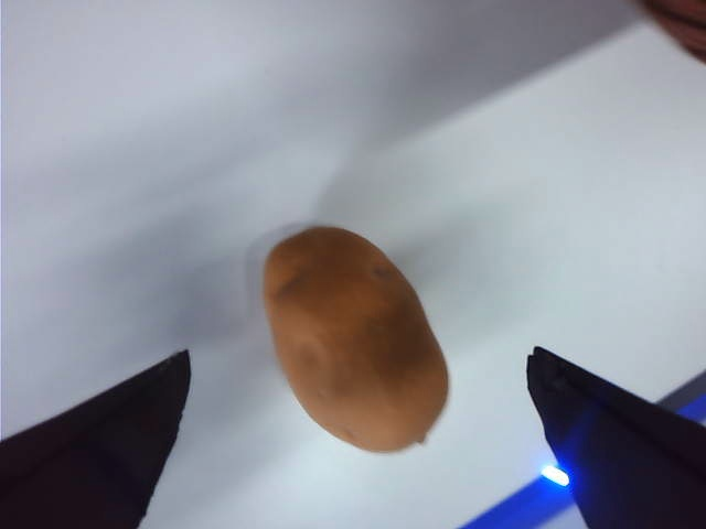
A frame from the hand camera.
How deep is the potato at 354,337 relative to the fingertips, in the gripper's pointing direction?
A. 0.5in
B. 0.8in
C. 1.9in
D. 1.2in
D. 1.2in
